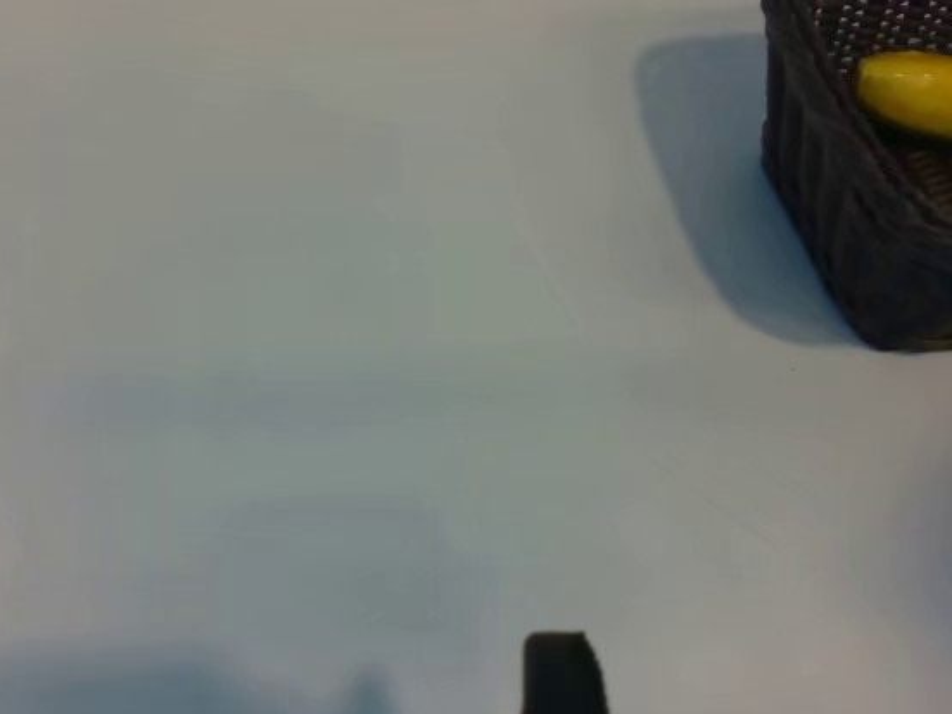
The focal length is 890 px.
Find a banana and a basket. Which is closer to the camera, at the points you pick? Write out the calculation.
Banana: pixel (907, 89), depth ~ 38.2 cm
Basket: pixel (849, 225), depth ~ 33.3 cm
Compare the depths: 33.3 < 38.2
Closer to the camera: basket
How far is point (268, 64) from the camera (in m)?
0.423
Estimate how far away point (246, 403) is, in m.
0.325
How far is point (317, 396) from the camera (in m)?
0.329
